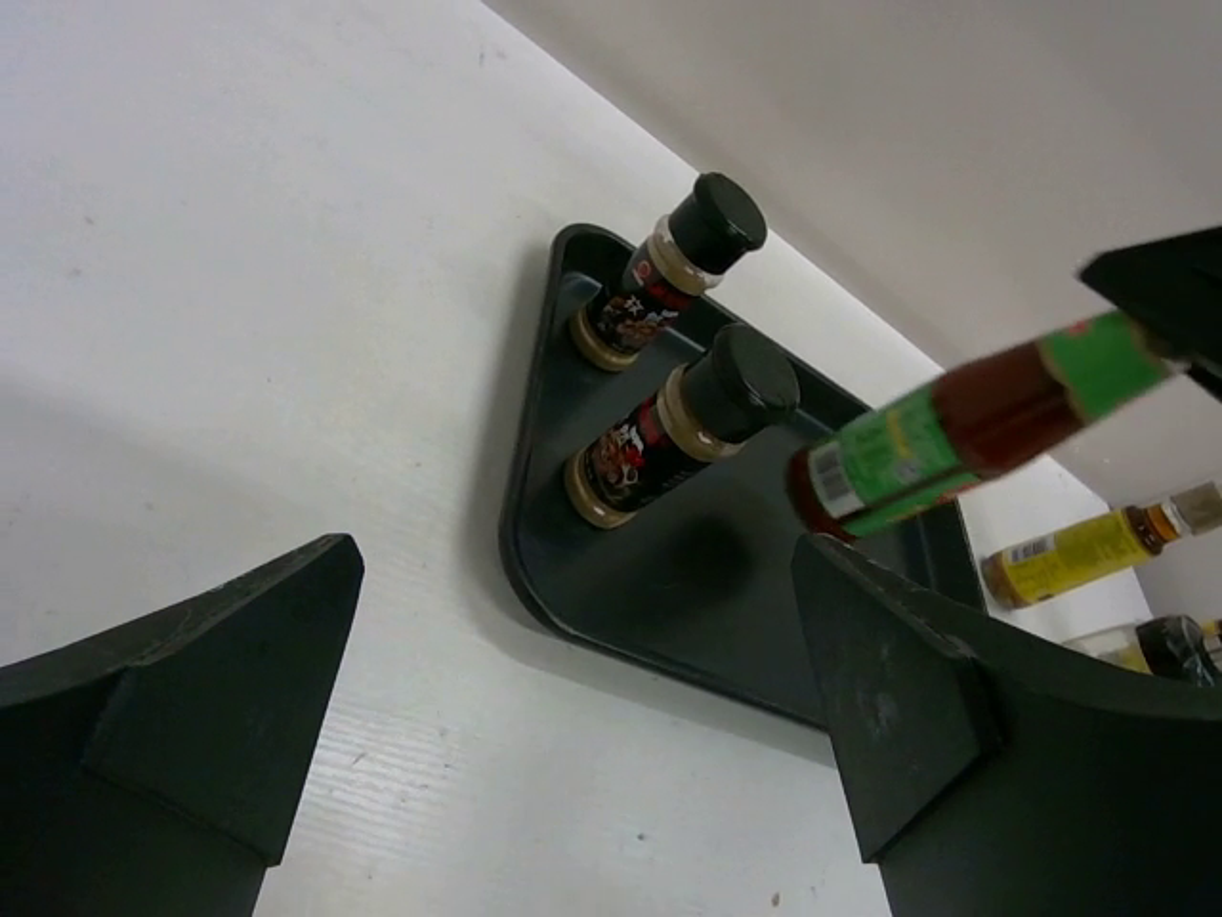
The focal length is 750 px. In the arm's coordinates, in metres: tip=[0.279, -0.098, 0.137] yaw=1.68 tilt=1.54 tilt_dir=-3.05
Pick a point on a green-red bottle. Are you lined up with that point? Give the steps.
Green-red bottle: pixel (965, 425)
Where the gripper would land if it went straight down: (336, 719)
Error right in the picture: about 0.192 m
Error up in the picture: about 0.127 m
Picture right, in the arm's axes = (cos(yaw), sin(yaw)) = (cos(1.68), sin(1.68)) = (-0.109, 0.994)
Picture up, in the arm's axes = (-sin(yaw), cos(yaw)) = (-0.994, -0.109)
Move = error right * picture right + error up * picture up = 0.192 * (-0.109, 0.994) + 0.127 * (-0.994, -0.109) = (-0.147, 0.177) m
Goal = tip + move = (0.279, -0.098) + (-0.147, 0.177) = (0.132, 0.079) m
Distance to move = sqrt((-0.147)^2 + 0.177^2) = 0.230 m
Lined up (within 0.02 m)? 0.230 >= 0.02, so no
